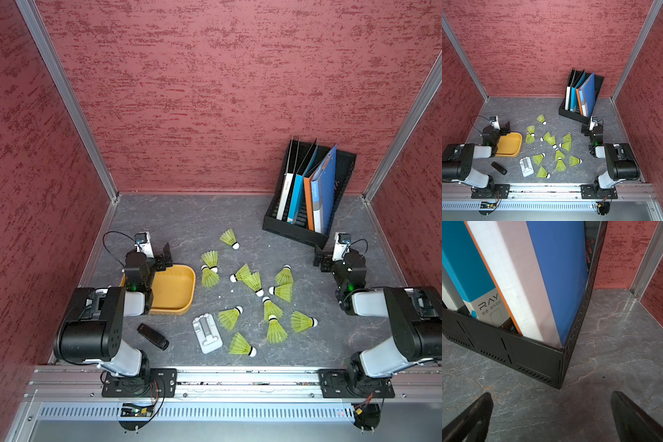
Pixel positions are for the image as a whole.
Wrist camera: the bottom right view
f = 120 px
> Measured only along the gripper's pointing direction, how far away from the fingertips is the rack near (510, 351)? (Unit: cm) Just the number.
8.1
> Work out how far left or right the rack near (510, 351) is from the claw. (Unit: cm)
left: 5.9
